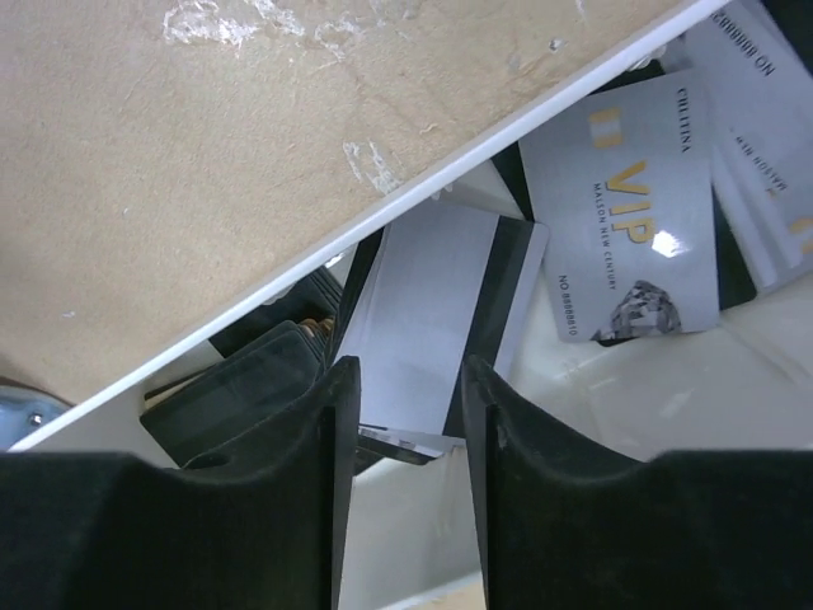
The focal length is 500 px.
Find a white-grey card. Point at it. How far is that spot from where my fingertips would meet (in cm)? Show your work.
Where the fingertips would meet: at (410, 365), depth ≈ 15.0 cm
White-grey card: at (616, 168), depth ≈ 15.9 cm
Ahead = object depth − fingertip depth = 15.9 − 15.0 = 0.9 cm
Right of the fingertips ≈ 6.6 cm
Down from the fingertips ≈ -6.2 cm
Straight-line distance = √(ahead² + right² + down²) = √(0.9² + 6.6² + (-6.2)²) = 9.1 cm
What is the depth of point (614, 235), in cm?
16.8
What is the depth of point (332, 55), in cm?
16.8
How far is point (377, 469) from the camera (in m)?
0.213
